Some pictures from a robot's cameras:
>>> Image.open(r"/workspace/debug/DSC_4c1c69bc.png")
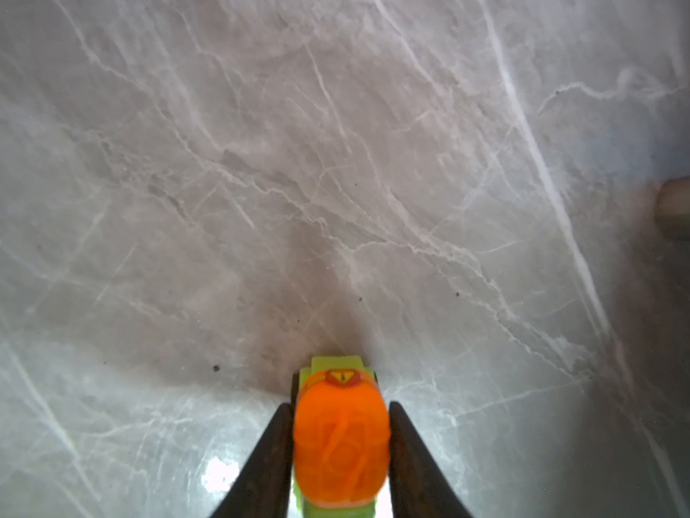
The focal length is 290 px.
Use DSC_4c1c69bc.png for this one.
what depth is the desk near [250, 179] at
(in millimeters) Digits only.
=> 102
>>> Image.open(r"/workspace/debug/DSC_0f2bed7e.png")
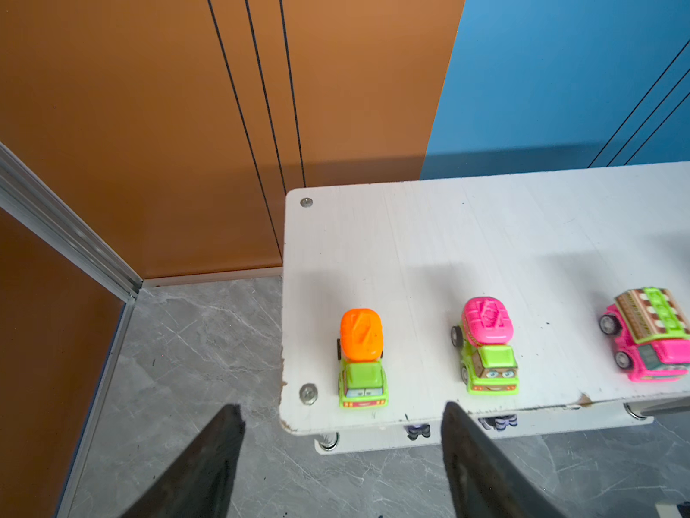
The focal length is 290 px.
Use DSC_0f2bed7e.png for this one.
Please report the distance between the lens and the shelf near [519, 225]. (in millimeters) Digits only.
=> 262
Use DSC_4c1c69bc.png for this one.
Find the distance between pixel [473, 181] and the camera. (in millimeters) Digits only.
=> 111
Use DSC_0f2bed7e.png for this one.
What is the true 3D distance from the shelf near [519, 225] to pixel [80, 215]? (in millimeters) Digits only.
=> 656
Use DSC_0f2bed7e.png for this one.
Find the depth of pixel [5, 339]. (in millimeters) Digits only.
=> 395
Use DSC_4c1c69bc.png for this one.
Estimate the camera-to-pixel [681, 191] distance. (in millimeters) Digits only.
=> 115
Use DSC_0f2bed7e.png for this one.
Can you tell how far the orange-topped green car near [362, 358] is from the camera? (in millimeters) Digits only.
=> 169
